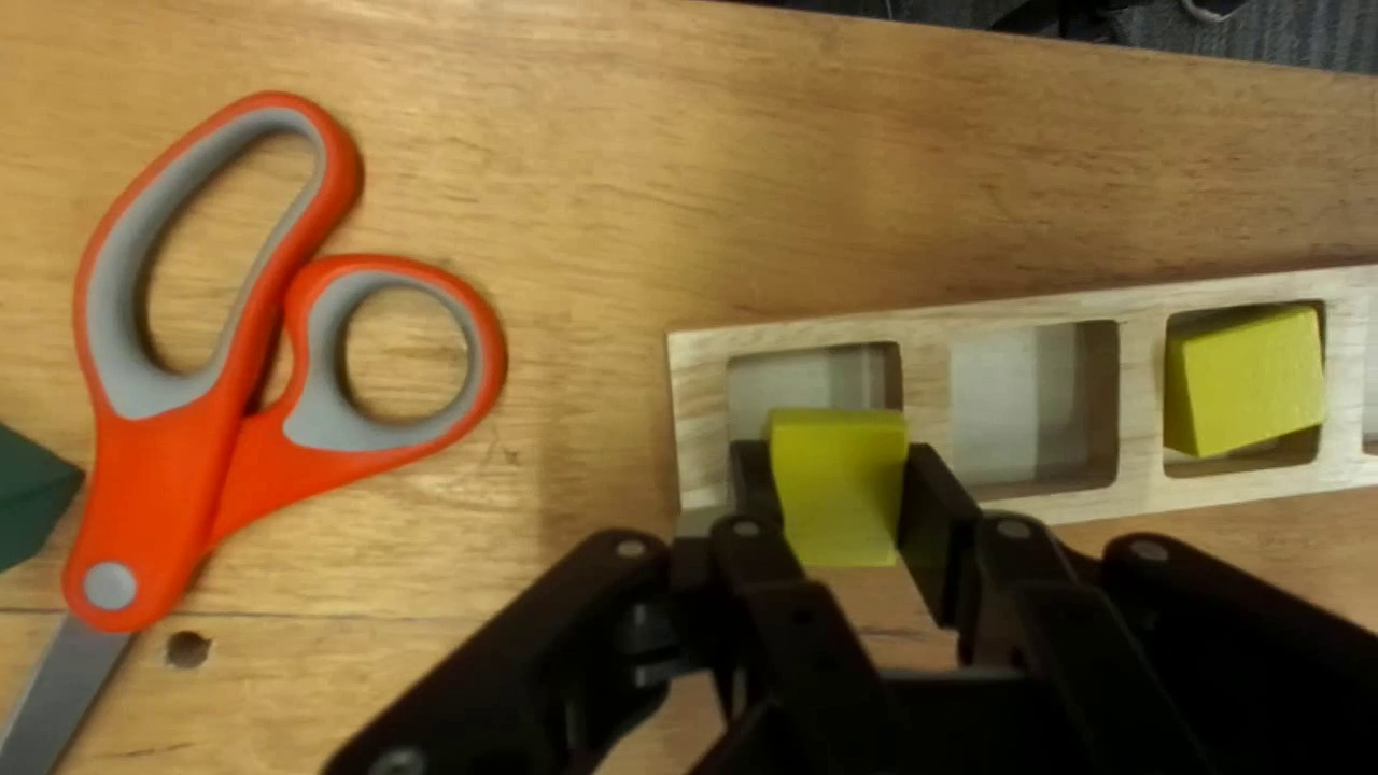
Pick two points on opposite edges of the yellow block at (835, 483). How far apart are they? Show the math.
Actual size ≈ 3.3 cm
Endpoints: (833, 566), (837, 410)
Apparent size = √((837 - 833)² + (566 - 410)²) = 156 px
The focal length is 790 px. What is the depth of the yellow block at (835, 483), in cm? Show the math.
Depth = focal length × actual size / apparent size = 790 × 3.3 / 156 = 16.7 cm
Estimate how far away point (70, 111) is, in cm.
15.9
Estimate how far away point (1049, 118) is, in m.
0.178
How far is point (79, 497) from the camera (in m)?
0.171
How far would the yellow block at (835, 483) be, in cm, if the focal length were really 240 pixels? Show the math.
Depth = focal length × actual size / apparent size = 240 × 3.3 / 156 = 5.1 cm
